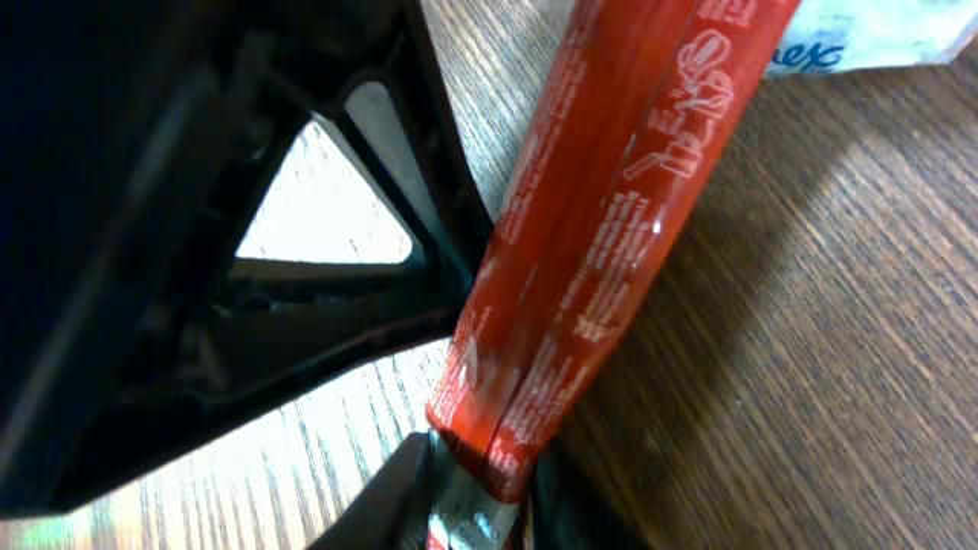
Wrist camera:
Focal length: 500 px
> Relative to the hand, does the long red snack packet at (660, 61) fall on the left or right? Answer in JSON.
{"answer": "right"}
